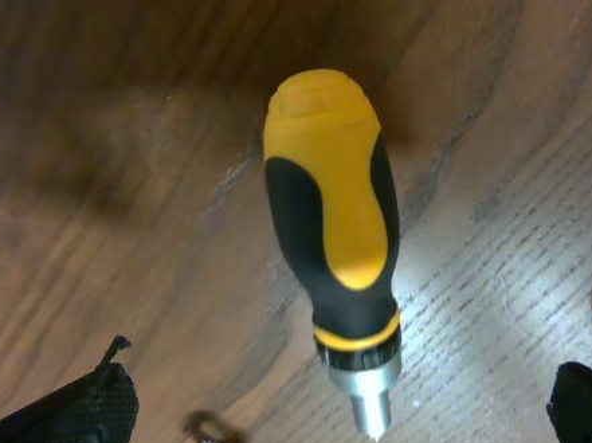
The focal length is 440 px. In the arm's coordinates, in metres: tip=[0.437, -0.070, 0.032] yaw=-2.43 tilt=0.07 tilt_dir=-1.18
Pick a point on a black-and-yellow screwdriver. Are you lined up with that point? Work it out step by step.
Black-and-yellow screwdriver: pixel (330, 183)
Where the gripper would land: (337, 349)
Offset right in the image ≈ -0.002 m
Offset up in the image ≈ 0.045 m
Image right, in the arm's axes = (cos(yaw), sin(yaw)) = (cos(-2.43), sin(-2.43)) = (-0.757, -0.653)
Image up, in the arm's axes = (-sin(yaw), cos(yaw)) = (0.653, -0.757)
Move = offset right × image right + offset up × image up = -0.002 × (-0.757, -0.653) + 0.045 × (0.653, -0.757) = (0.031, -0.033) m
Target = tip + move = (0.437, -0.070) + (0.031, -0.033) = (0.468, -0.103) m
Distance to move = √(0.031² + (-0.033)²) = 0.045 m
Lined up (within 0.02 m)? 0.045 ≥ 0.02, so no
